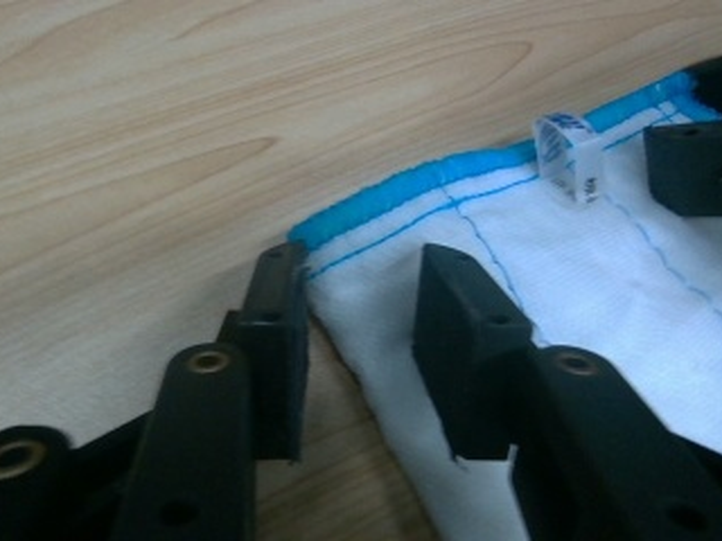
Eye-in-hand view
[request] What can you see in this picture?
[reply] Black gripper jaws are positioned over the corner of a white cloth with blue trim and a small tag, lying on a light wood-grain surface.
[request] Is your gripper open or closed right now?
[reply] My gripper is open, with a gap between its jaws.
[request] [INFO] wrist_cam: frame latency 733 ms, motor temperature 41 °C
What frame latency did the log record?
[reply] The log recorded a frame latency of 733 ms.
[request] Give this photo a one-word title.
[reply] Cloth
[request] Is the cloth at (610, 280) less than 30 centimeters away from where the picture was taken? Reply YES or NO.
[reply] YES
